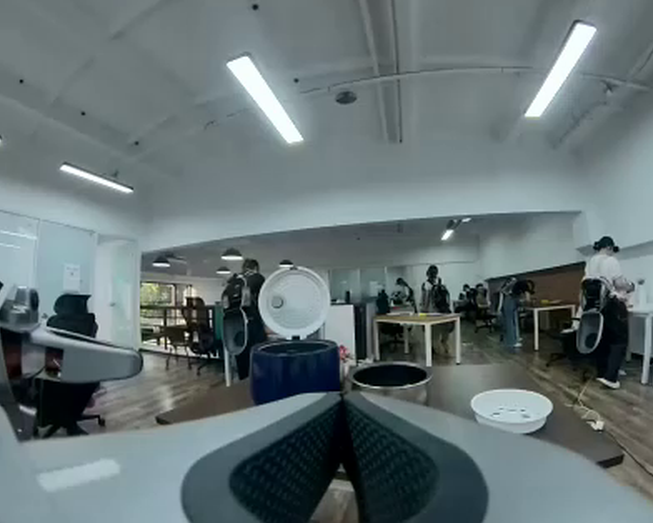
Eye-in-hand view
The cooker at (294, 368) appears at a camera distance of 65 centimetres.
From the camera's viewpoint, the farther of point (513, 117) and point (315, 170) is point (315, 170).
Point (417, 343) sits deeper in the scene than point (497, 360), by 142 centimetres.
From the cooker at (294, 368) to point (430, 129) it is 369 centimetres.
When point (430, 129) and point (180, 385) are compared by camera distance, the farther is point (430, 129).
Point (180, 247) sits 445 centimetres from the camera.
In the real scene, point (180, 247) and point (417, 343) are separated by 483 centimetres, point to point.
